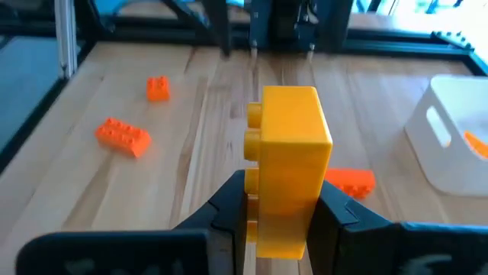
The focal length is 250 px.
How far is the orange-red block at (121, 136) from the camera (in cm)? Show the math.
Real size ≈ 6.9 cm
Edge pixels: (99, 126), (147, 147)
Apparent size = √((147 − 99)² + (147 − 126)²) = 52 px
Distance from the camera = focal length × real size ÷ apparent size = 250 × 6.9 ÷ 52 = 33.2 cm
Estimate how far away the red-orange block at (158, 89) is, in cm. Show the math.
Real size ≈ 3.8 cm
Edge pixels: (158, 77), (158, 101)
Apparent size = 101 − 77 = 24 px
Distance from the camera = focal length × real size ÷ apparent size = 250 × 3.8 ÷ 24 = 39.6 cm
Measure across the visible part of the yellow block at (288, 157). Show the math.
Real size ≈ 6.7 cm
Edge pixels: (288, 86), (288, 258)
Apparent size = 258 − 86 = 172 px
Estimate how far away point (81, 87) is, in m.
0.400
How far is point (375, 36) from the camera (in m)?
0.508
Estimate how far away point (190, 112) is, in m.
0.375
